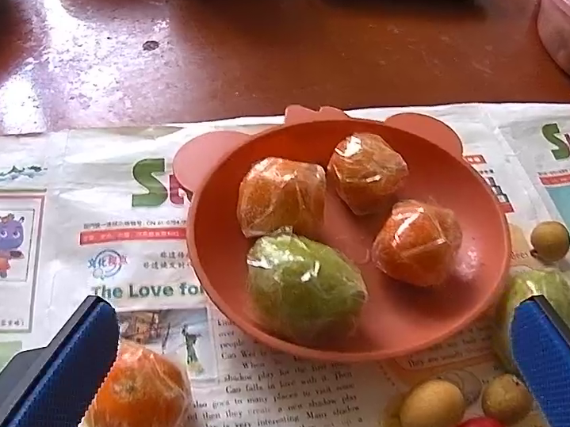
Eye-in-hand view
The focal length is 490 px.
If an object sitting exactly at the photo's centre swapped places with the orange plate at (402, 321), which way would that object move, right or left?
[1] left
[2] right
2
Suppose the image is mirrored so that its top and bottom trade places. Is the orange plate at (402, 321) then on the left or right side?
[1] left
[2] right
2
